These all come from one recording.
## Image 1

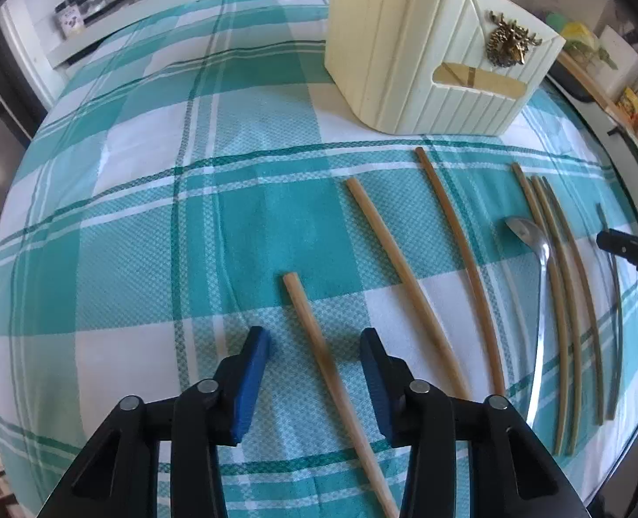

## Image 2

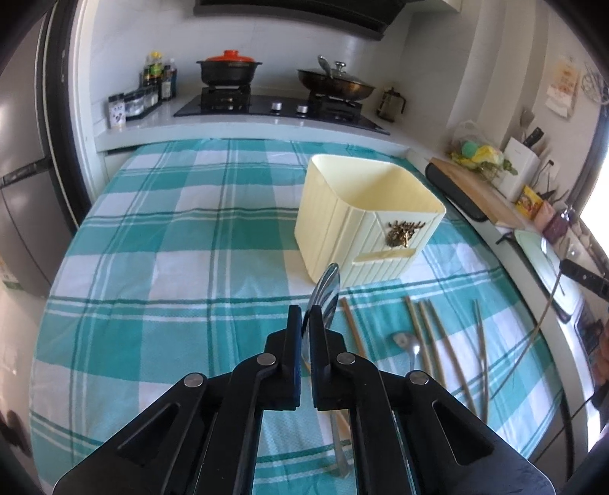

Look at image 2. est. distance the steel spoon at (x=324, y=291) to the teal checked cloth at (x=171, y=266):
22.7 centimetres.
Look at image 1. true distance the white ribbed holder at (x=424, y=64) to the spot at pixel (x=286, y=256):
13.6 centimetres.
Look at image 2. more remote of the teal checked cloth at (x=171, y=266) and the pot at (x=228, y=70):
The pot.
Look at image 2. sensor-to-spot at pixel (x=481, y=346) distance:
26.1 centimetres.
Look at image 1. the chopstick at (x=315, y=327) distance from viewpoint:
12.4 centimetres.
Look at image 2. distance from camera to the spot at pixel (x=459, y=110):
68.7 centimetres.
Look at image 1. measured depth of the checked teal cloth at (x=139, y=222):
13.9 centimetres.
